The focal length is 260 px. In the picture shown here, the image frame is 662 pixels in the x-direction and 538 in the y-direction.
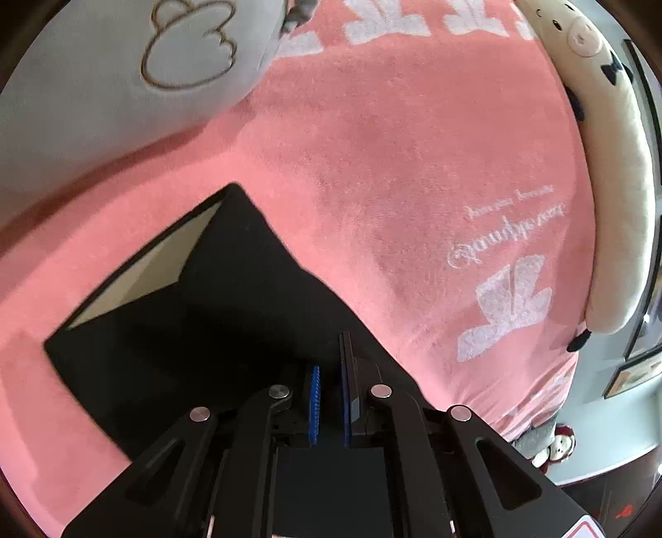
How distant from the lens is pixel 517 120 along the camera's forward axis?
0.962 feet

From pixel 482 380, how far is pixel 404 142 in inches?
26.16

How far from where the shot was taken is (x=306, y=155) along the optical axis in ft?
1.03

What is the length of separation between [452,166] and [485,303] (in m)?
0.30

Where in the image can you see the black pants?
[215,315]

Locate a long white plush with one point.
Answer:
(612, 166)

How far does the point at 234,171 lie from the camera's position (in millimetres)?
240

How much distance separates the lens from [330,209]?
34.8 cm

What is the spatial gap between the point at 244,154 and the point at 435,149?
0.26 meters

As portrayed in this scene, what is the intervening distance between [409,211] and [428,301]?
0.18 metres

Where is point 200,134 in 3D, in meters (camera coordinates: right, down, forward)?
(-0.136, -0.150, 0.213)

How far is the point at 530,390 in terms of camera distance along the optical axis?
68.2 centimetres

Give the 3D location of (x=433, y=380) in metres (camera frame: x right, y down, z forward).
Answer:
(0.235, 0.235, 0.526)

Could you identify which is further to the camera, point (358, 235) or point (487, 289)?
point (487, 289)

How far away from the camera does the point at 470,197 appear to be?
0.36 m

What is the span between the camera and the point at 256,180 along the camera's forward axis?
0.26 metres

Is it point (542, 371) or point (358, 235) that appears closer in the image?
point (358, 235)

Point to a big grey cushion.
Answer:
[104, 83]

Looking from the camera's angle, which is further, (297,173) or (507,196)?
(507,196)

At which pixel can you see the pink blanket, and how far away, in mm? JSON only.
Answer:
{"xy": [393, 174], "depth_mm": 341}

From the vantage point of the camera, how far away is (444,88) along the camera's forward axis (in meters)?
0.27
